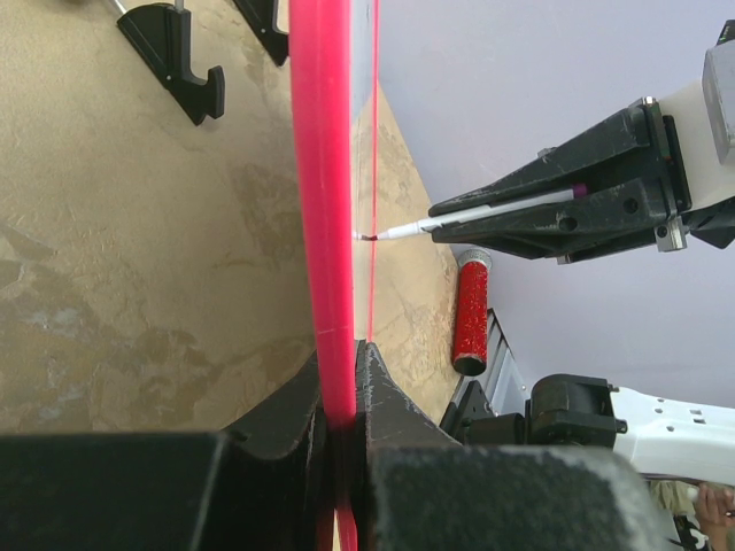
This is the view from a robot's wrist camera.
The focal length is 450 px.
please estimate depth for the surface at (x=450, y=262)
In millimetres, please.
647 mm

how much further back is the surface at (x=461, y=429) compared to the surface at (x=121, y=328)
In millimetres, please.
254 mm

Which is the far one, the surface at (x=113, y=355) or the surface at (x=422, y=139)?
the surface at (x=422, y=139)

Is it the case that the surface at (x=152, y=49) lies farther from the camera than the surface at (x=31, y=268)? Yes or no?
yes

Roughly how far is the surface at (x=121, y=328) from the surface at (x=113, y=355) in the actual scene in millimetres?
13 mm

